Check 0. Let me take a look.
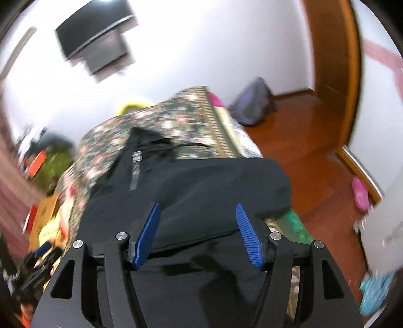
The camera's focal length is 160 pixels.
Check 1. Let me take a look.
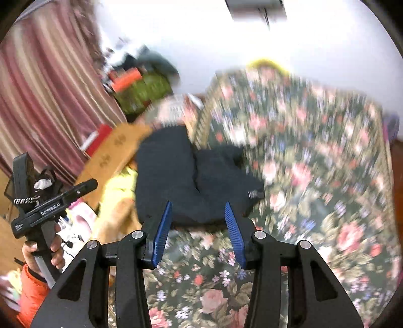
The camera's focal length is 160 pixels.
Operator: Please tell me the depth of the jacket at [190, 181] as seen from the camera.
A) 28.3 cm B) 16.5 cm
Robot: A
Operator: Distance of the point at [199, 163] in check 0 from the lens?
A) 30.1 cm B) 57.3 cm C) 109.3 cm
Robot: A
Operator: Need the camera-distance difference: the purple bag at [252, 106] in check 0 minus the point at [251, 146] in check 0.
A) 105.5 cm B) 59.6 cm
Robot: B
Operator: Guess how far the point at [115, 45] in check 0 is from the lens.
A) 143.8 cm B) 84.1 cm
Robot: B
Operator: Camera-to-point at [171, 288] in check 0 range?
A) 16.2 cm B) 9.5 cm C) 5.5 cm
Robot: A
